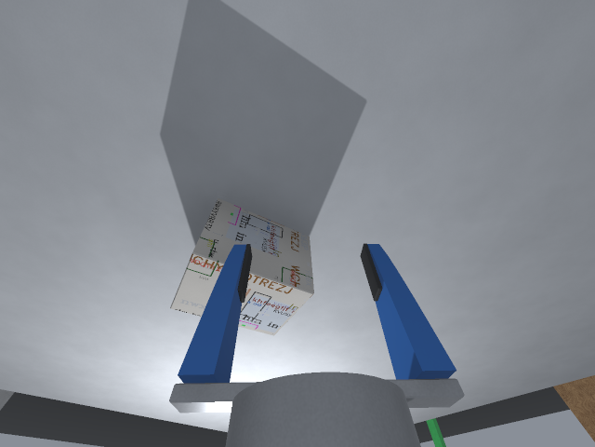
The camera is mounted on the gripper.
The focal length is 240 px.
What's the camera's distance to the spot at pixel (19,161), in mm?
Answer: 186 mm
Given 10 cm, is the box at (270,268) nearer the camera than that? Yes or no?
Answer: No
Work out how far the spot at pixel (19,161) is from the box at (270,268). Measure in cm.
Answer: 21.0 cm
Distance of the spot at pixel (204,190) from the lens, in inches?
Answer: 8.0 in
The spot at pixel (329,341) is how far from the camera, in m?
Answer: 0.361 m
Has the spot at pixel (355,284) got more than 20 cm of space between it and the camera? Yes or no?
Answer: Yes
